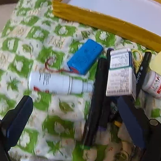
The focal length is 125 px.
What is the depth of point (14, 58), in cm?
20.6
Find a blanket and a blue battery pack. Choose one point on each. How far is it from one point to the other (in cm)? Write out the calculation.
Blanket: pixel (0, 72), depth ≈ 19.3 cm
Blue battery pack: pixel (85, 57), depth ≈ 20.6 cm
Difference across the image ≈ 15.1 cm
Depth difference = 20.6 - 19.3 = 1.3 cm
Distance = √(difference across the image² + depth difference²) = √(15.1² + 1.3²) = 15.2 cm
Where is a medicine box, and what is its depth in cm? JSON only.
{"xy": [120, 75], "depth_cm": 15.8}
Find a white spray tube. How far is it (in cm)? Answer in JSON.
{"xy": [59, 84], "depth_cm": 16.9}
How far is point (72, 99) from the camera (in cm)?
17.6
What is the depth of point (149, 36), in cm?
20.3
